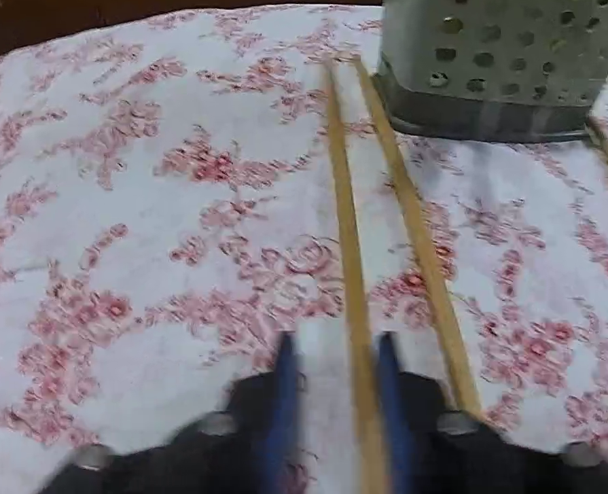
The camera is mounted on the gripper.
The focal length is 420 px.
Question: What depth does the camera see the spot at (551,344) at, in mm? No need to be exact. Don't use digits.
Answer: one hundred twenty-nine millimetres

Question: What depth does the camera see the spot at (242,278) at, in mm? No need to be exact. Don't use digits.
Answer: one hundred fifty millimetres

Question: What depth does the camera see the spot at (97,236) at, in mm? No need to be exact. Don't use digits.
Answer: one hundred sixty-two millimetres

